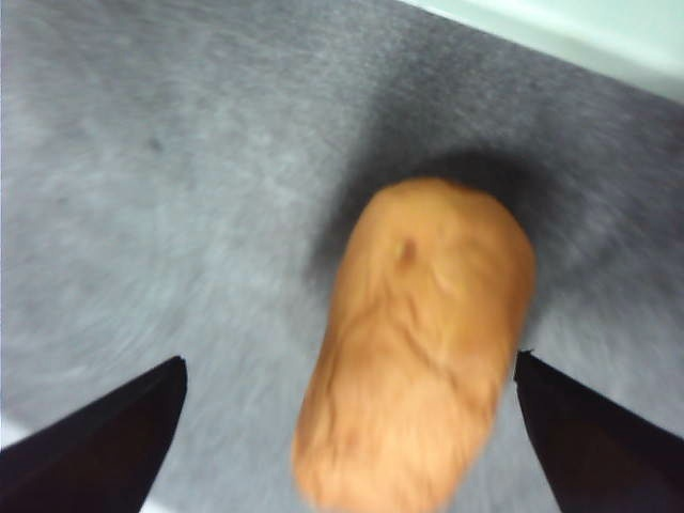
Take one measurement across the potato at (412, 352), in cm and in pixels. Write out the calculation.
Actual size ≈ 4.3 cm
Opposite edges: (326, 329), (505, 378)
Size in the image = √((505 - 326)² + (378 - 329)²) = 186 px
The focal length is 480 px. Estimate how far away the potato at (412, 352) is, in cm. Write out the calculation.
Depth = focal length × actual size / size in the image = 480 × 4.3 / 186 = 11.1 cm
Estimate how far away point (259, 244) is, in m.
0.164
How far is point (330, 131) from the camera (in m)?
0.149
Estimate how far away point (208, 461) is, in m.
0.190
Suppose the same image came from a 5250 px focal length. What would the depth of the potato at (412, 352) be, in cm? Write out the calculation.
Depth = focal length × actual size / size in the image = 5250 × 4.3 / 186 = 121.4 cm
